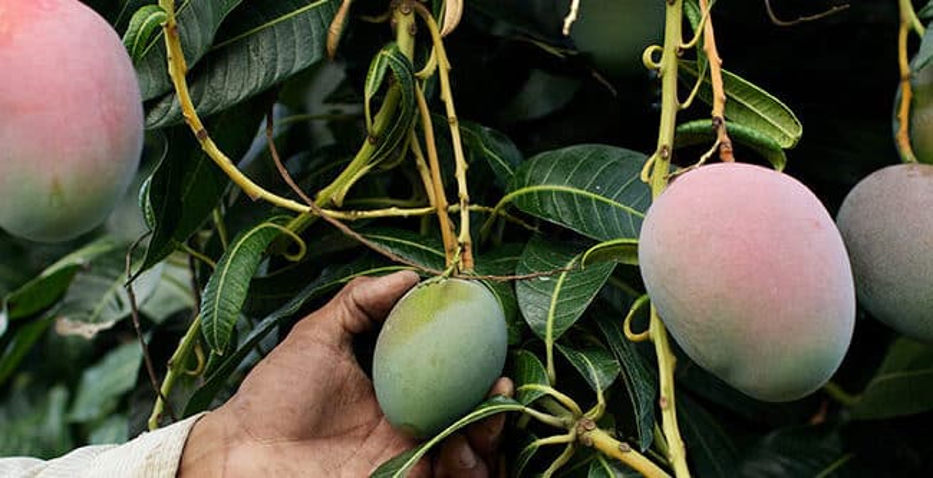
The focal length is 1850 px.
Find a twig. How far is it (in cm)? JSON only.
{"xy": [138, 325], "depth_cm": 101.4}
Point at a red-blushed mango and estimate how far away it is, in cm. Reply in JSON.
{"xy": [751, 279], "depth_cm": 81.0}
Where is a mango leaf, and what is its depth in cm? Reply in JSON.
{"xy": [276, 320], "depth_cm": 98.4}
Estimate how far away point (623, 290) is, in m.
1.073
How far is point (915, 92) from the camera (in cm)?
98.0
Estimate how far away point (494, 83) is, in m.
1.151
